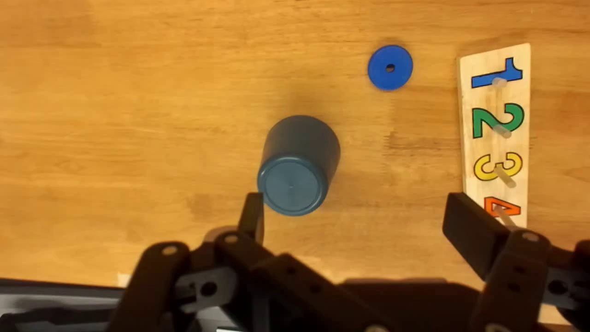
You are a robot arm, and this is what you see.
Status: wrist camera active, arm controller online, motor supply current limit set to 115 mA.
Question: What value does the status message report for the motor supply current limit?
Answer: The motor supply current limit is reported as 115 mA.

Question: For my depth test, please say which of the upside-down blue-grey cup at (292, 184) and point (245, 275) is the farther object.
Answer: The upside-down blue-grey cup at (292, 184)

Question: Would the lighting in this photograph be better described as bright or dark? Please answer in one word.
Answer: Bright

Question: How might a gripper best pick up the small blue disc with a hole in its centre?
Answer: Grasp it by its outer edges.

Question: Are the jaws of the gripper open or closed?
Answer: They are open.

